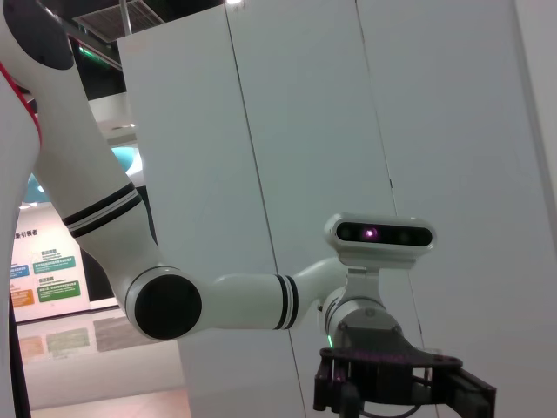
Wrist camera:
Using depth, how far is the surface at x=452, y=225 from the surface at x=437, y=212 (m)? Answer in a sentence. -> The actual distance between the surface at x=452, y=225 and the surface at x=437, y=212 is close to 0.05 meters.
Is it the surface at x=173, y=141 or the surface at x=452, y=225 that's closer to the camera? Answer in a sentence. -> Of the surface at x=173, y=141 and the surface at x=452, y=225, the camera is closer to the surface at x=452, y=225.
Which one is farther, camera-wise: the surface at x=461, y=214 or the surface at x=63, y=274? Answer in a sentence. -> Between the surface at x=461, y=214 and the surface at x=63, y=274, the one lying at greater depth is the surface at x=63, y=274.
